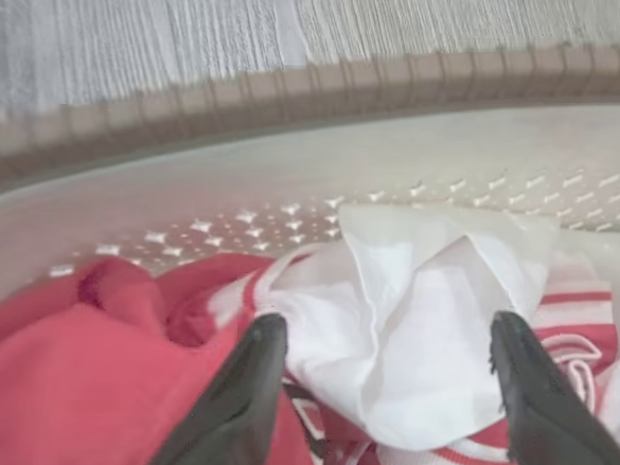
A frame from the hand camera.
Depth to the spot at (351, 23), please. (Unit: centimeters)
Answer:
30.8 cm
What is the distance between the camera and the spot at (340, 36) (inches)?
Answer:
12.1 in
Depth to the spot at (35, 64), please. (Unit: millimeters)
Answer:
308 mm
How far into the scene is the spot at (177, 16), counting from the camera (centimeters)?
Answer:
31.2 cm
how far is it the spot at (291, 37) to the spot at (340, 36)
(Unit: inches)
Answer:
1.1 in
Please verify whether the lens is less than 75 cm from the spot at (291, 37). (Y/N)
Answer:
Y
